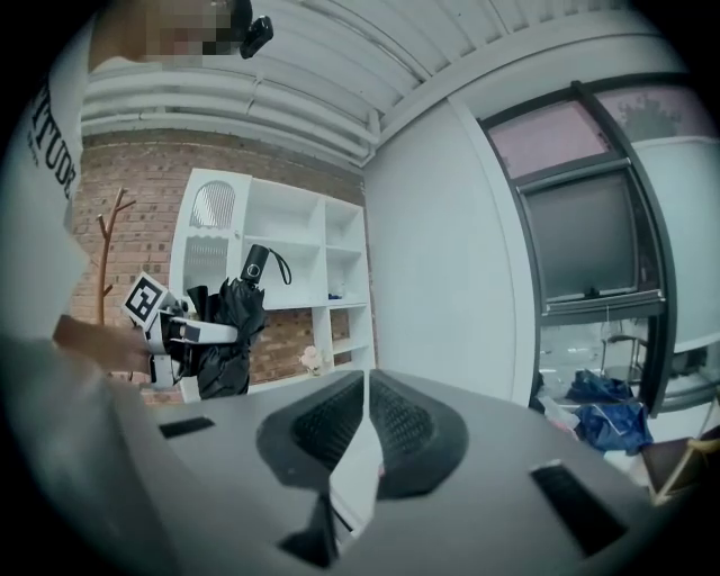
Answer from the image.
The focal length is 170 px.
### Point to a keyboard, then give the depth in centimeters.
I don't see the keyboard anywhere in the frame.

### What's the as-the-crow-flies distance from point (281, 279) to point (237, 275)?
Roughly 35.0 cm

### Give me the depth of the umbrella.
Roughly 21.0 cm

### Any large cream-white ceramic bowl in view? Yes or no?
No

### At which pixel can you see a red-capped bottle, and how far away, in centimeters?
This image doesn't seem to have a red-capped bottle in it.

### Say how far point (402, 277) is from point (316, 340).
Roughly 74.3 cm

